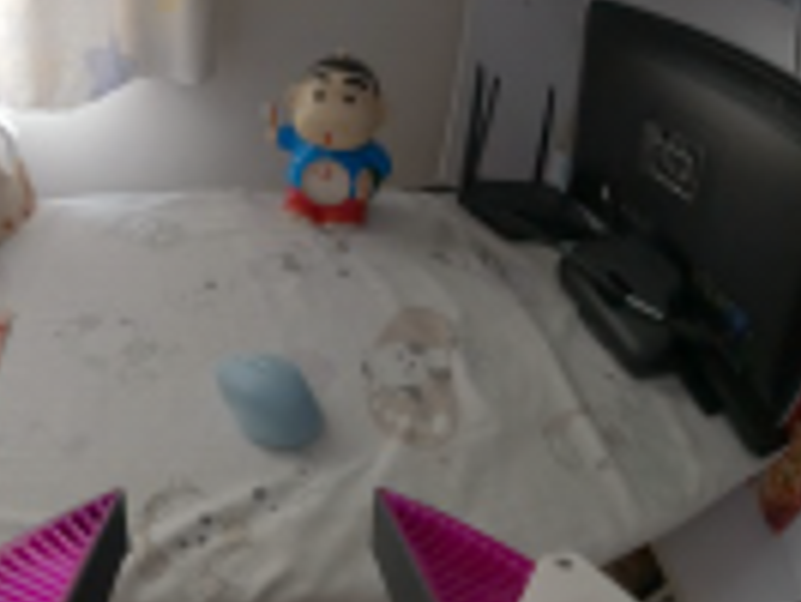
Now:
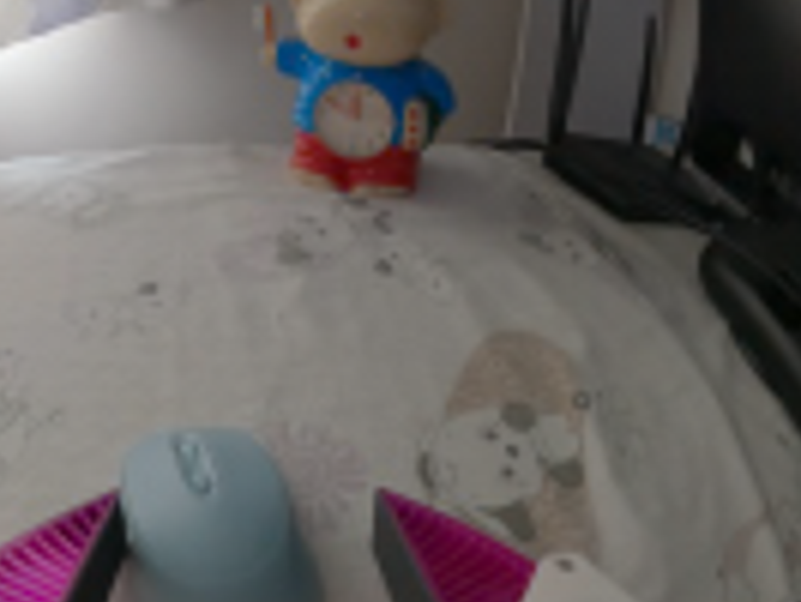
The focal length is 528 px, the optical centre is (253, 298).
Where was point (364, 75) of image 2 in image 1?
[333, 155]
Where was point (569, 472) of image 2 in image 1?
[442, 374]
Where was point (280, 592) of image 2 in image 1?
[305, 403]
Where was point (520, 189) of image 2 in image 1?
[437, 221]
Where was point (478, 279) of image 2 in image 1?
[399, 280]
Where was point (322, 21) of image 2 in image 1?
[309, 122]
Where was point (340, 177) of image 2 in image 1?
[316, 217]
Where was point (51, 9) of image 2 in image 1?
[104, 79]
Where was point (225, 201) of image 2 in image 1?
[246, 232]
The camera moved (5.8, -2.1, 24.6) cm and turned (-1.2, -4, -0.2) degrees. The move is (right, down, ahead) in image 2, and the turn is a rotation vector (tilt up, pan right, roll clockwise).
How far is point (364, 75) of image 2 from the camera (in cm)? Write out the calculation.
In image 1: (333, 155)
Lens distortion: too large to triangulate
Depth ≈ 36.0 cm
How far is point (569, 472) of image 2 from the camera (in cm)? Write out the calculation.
In image 1: (442, 374)
Lens distortion: too large to triangulate
Depth ≈ 20.5 cm
